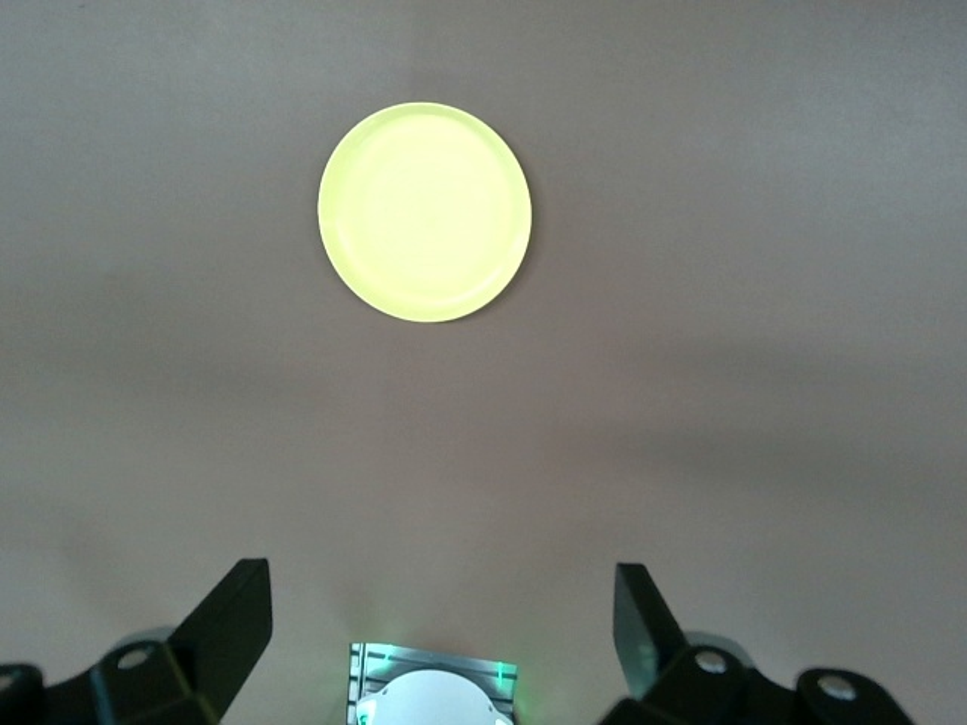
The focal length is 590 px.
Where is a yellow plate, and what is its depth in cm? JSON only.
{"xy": [425, 200], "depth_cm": 51.1}
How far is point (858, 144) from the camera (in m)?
0.481
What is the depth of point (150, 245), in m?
0.545
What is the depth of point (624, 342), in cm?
54.3
